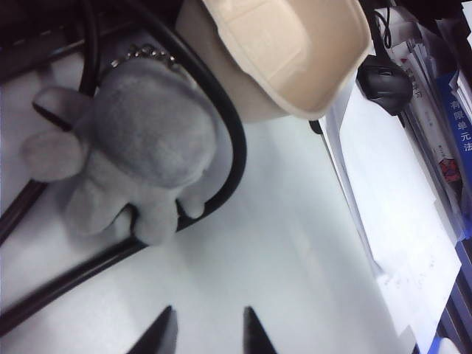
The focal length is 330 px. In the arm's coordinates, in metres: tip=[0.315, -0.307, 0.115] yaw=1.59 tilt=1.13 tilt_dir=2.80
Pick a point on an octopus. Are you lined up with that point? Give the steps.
Octopus: pixel (140, 147)
Going straight down, the gripper lands at: (103, 330)
Gap right in the picture ~ -0.021 m (measured parallel to the ground, though from here the point appears right of the landing spot)
Gap up in the picture ~ 0.059 m
Picture right, in the arm's axes = (cos(yaw), sin(yaw)) = (cos(1.59), sin(1.59)) = (-0.019, 1.000)
Picture up, in the arm's axes = (-sin(yaw), cos(yaw)) = (-1.000, -0.019)
Move = gap right * picture right + gap up * picture up = -0.021 * (-0.019, 1.000) + 0.059 * (-1.000, -0.019) = (-0.059, -0.022) m
New position = tip + move = (0.315, -0.307) + (-0.059, -0.022) = (0.256, -0.329) m
Length of the move = sqrt((-0.059)**2 + (-0.022)**2) = 0.063 m
Lined up (within 0.02 m)? 0.063 >= 0.02, so no
